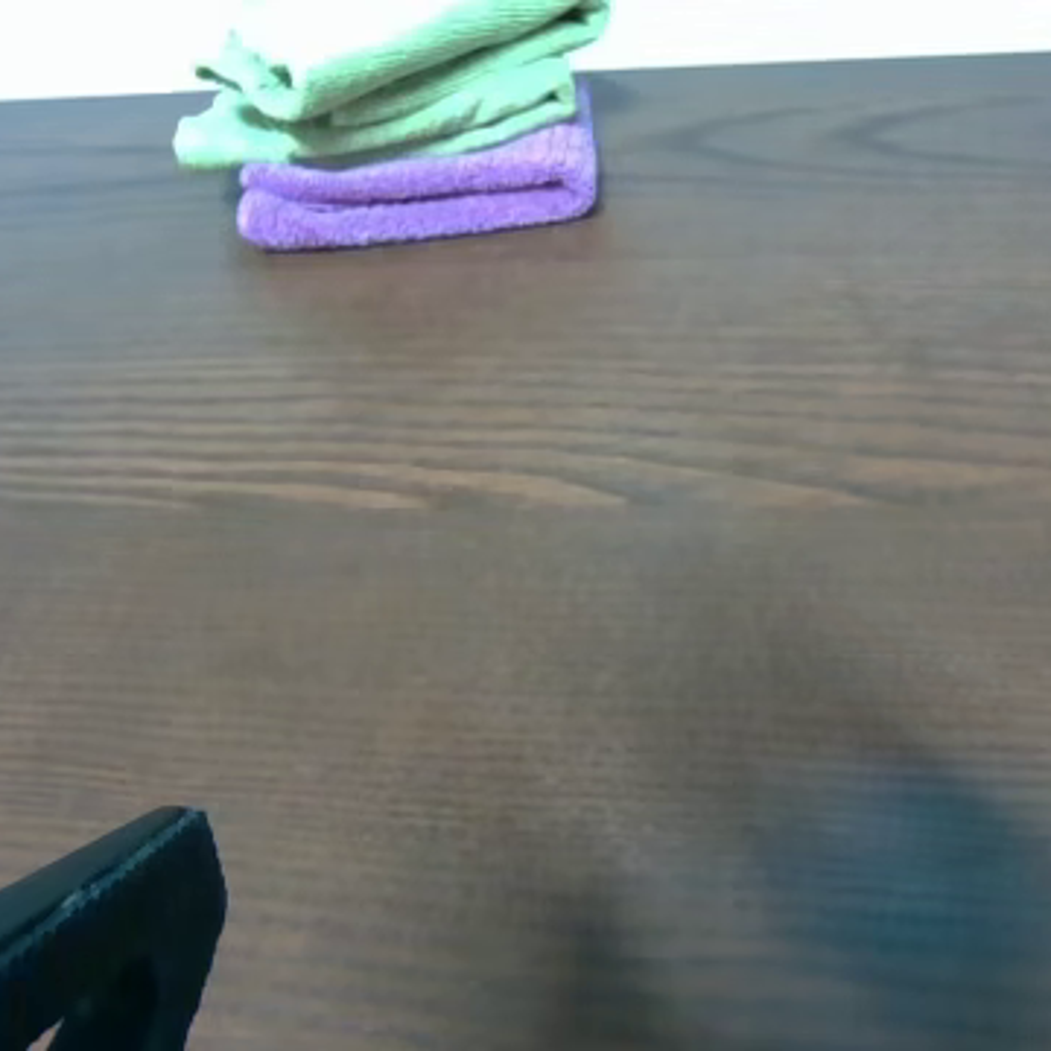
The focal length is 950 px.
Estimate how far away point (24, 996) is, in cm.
6.8
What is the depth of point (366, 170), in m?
0.398
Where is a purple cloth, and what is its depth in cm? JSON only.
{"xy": [526, 185], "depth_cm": 40.5}
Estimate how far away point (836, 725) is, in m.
0.228
